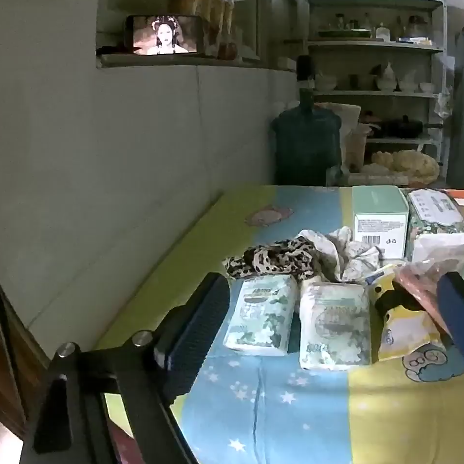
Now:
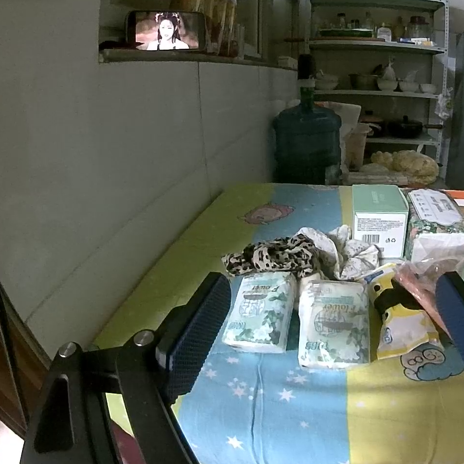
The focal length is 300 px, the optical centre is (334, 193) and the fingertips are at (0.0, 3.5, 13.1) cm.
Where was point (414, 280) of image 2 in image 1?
[414, 281]
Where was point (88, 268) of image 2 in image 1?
[91, 271]
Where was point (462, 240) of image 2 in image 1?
[463, 240]
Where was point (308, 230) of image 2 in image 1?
[309, 232]
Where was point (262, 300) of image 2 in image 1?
[263, 303]
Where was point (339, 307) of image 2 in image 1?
[340, 309]
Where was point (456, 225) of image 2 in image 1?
[457, 225]
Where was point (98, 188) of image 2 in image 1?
[100, 191]
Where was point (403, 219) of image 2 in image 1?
[403, 220]
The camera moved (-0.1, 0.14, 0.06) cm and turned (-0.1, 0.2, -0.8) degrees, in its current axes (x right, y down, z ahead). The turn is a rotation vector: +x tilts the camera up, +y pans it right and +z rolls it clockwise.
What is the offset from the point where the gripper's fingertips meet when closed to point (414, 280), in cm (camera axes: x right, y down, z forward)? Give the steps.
In image 1: (414, 281)
Lens distortion: small
With the camera's turn undone = (414, 281) rotated by (0.1, -0.2, 0.8) degrees = (412, 281)
Disparity in x = 412 - 414 = -2 px, too small to triangulate
Depth: about 24.3 cm
Right of the camera: about 6.8 cm
Down from the camera: about 7.5 cm
Offset = (right, down, depth) - fingertips = (6.8, 7.5, 24.3) - (0.0, 3.5, 13.1) = (6.8, 4.0, 11.2) cm
If I closed now, would that point be between the fingertips? no
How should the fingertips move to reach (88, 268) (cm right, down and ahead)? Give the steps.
In image 1: (91, 271)
Lens distortion: too large to triangulate
Depth: about 21.3 cm
Right of the camera: about -24.1 cm
Down from the camera: about 7.4 cm
Offset = (right, down, depth) - fingertips = (-24.1, 7.4, 21.3) - (0.0, 3.5, 13.1) = (-24.1, 3.9, 8.2) cm
If I closed now, would that point be between the fingertips? no
